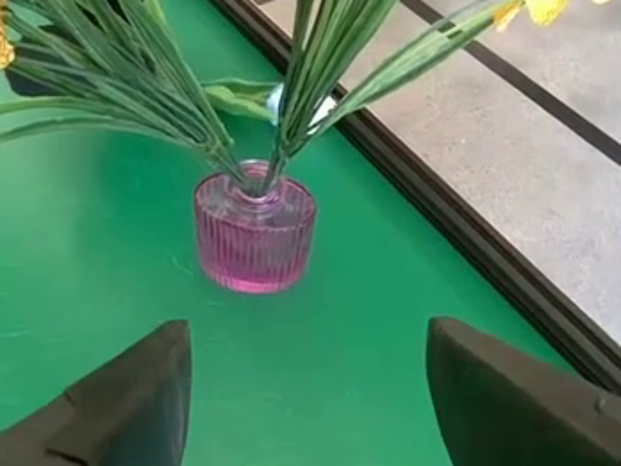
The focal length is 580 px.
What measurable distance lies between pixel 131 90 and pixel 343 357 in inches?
7.80

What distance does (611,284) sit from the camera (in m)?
1.47

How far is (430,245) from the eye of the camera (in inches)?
15.87

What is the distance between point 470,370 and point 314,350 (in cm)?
26.4

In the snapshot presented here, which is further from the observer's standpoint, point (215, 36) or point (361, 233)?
point (215, 36)

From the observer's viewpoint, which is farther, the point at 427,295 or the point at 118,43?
the point at 427,295

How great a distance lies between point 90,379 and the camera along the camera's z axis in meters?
0.07

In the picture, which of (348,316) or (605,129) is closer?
(348,316)

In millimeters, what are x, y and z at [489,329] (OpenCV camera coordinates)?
(109, 60, 367)

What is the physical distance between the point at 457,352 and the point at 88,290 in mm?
310

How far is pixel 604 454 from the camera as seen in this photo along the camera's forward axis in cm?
6.2

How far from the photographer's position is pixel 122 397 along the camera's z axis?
69 millimetres

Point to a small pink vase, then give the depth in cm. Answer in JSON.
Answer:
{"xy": [256, 227], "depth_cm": 31.9}

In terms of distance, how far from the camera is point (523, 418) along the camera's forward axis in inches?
2.96

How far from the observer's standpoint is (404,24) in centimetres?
196.1

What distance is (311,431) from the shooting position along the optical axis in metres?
0.32

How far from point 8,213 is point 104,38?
0.22 meters

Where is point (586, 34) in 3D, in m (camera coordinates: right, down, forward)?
(0.947, -0.686, 2.117)
